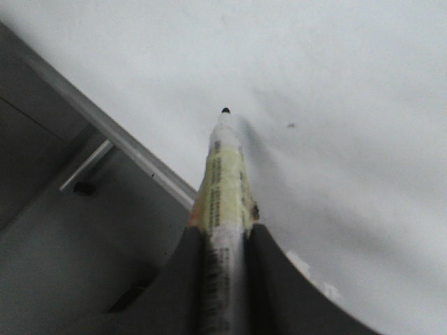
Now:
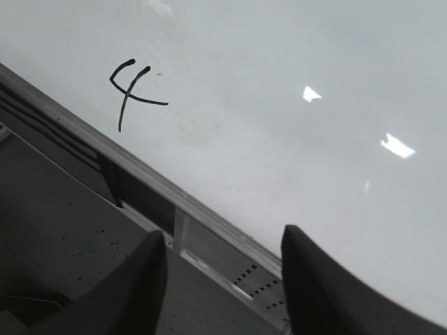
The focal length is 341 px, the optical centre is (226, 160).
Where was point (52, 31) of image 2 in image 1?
[136, 58]
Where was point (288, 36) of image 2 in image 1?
out of view
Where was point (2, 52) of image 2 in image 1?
[86, 85]
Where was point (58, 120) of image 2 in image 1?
[153, 176]
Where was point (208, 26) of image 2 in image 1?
[399, 40]
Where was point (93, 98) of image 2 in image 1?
[194, 151]
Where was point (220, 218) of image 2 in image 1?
out of view
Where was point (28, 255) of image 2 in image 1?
[155, 242]
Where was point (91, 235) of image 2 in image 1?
hidden
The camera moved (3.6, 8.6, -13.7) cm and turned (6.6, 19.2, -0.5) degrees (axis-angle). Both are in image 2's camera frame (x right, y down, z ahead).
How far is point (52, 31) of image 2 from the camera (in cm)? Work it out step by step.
In image 1: (136, 58)
Lens distortion: small
Without the rotation = (136, 58) rotated by (-6.6, -19.2, 0.5) degrees = (2, 86)
Disparity in y = 86 - 31 = 55 px
Pixels from centre = 86 - 160 = -74 px
Depth = (focal length * move down - pixels from centre * move ahead) / disparity = (341 * 8.6 - (-74) * (-13.7)) / 55 = (2932.6 - 1013.8) / 55 = 1918.8 / 55 = 34.9 cm
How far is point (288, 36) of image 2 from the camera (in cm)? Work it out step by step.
In image 1: out of view, so can't triangulate
Depth by eye: about 28.1 cm
